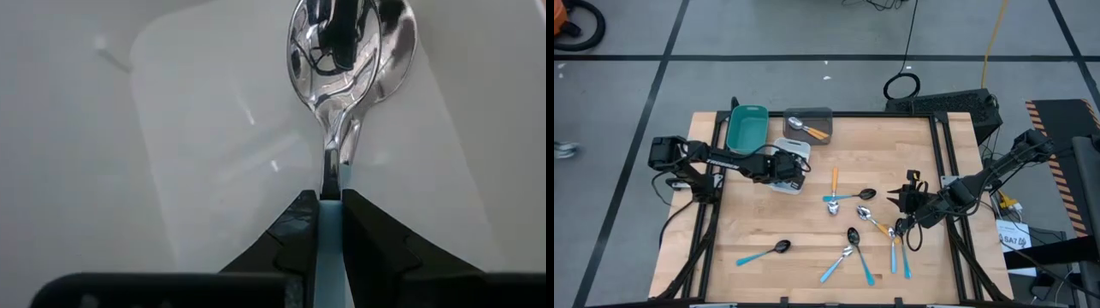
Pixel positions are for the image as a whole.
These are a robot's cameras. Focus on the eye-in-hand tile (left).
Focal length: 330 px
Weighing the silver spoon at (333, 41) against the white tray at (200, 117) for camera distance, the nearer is the silver spoon.
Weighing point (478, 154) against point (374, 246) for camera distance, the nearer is point (374, 246).
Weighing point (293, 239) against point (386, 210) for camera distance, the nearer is point (293, 239).
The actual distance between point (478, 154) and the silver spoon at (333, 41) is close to 7.7 centimetres.
